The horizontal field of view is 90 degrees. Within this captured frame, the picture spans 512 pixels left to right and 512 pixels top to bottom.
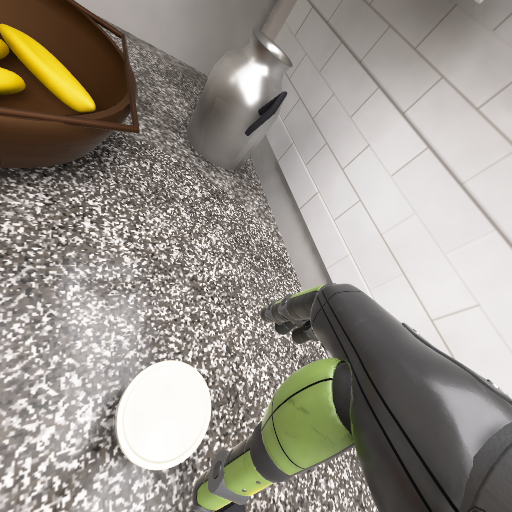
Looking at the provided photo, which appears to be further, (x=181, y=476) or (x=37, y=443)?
(x=181, y=476)

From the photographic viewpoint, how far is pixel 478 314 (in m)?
0.475

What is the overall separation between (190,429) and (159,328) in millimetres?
165

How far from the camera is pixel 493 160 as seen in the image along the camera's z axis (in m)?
0.468

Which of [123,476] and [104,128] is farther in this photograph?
[104,128]

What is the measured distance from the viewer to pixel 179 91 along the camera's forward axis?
2.690ft

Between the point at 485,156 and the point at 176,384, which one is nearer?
the point at 176,384

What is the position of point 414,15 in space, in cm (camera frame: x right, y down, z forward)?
(36.5, -55.3, 58.4)

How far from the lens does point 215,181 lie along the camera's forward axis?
0.686 meters

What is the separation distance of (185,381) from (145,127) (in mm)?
606

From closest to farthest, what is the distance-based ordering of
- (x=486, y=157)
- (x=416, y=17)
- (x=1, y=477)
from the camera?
(x=1, y=477)
(x=486, y=157)
(x=416, y=17)

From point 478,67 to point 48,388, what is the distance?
0.873 m

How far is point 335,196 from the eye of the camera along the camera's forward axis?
0.727 m

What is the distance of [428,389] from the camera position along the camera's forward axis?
64 mm

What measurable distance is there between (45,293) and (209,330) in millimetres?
245

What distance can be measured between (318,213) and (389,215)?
0.692ft

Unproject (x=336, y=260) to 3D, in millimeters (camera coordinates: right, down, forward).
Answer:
(227, 13, 716)

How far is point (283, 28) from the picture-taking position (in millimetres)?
929

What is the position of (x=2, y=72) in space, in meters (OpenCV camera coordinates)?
(-0.432, -0.312, 0.433)

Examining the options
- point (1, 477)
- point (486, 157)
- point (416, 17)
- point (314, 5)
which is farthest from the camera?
point (314, 5)

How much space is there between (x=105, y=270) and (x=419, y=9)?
86.2 cm

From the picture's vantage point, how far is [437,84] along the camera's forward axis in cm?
54.3

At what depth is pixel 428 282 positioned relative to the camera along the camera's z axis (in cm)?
54.0
